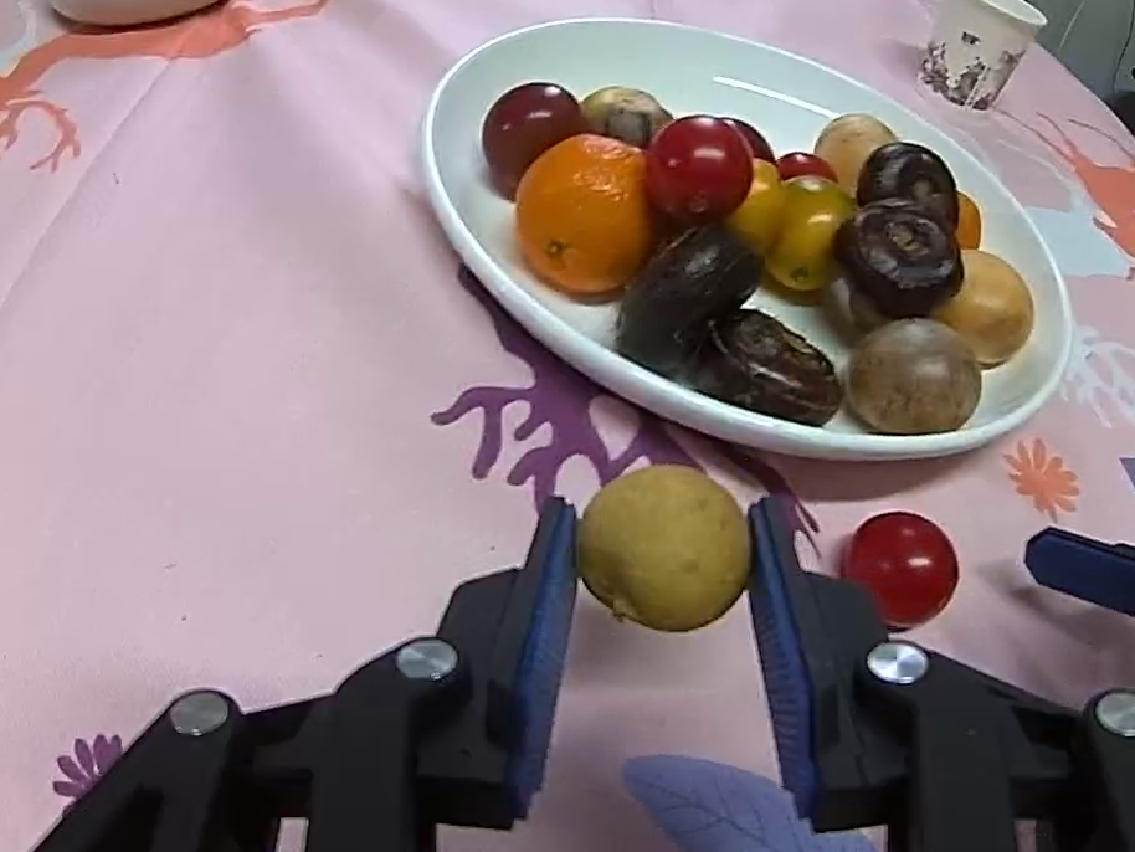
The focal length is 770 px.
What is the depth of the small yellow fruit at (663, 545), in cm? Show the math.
Physical size ~ 2.5 cm
Edge pixels: (663, 466), (663, 630)
Apparent size = 630 - 466 = 164 px
Depth = focal length * physical size / apparent size = 770 * 2.5 / 164 = 11.7 cm
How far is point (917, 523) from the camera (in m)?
0.186
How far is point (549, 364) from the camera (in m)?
0.206
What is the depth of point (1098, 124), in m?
0.513
